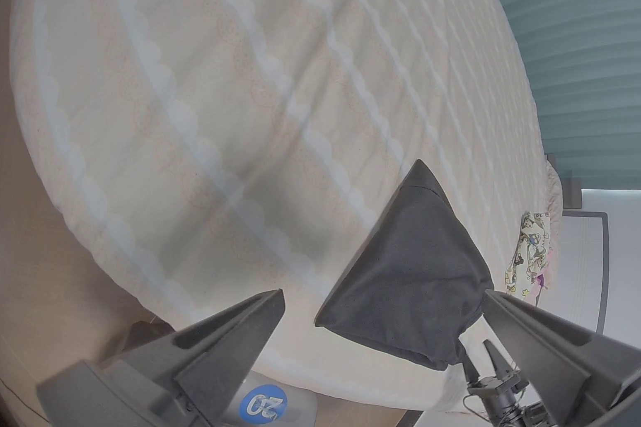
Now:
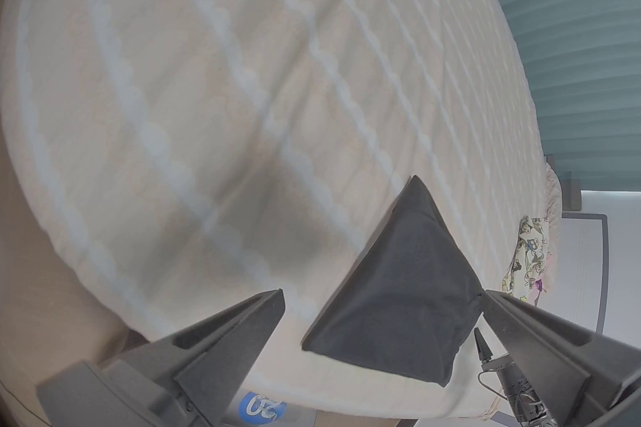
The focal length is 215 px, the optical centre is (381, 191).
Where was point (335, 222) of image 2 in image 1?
[351, 203]
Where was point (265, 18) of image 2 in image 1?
[287, 10]
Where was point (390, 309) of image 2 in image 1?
[402, 291]
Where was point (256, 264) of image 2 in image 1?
[277, 241]
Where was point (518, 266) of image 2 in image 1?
[520, 260]
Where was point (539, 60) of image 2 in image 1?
[540, 59]
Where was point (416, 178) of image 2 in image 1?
[421, 162]
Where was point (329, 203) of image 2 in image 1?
[346, 184]
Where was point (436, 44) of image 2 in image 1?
[442, 41]
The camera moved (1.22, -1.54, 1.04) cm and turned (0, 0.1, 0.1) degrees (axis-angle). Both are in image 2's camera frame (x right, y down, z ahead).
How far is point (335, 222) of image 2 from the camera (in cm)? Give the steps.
Match in image 1: (351, 203)
Lens distortion: small
Corrected for the turn = (351, 203) rotated by (0, -0.1, -0.1) degrees = (351, 203)
Parallax in y = 203 - 222 = -19 px
Pixels from centre = 203 - 191 = 12 px
Depth = (focal length * move down - pixels from centre * move ahead) / parallax = (215 * (-1.54) - 12 * 1.04) / (-19) = (-331.1 - 12.48) / (-19) = -343.58 / (-19) = 18.1 cm
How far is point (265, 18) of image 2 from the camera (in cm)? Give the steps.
Match in image 1: (287, 10)
Lens distortion: too large to triangulate
Depth ≈ 12.8 cm
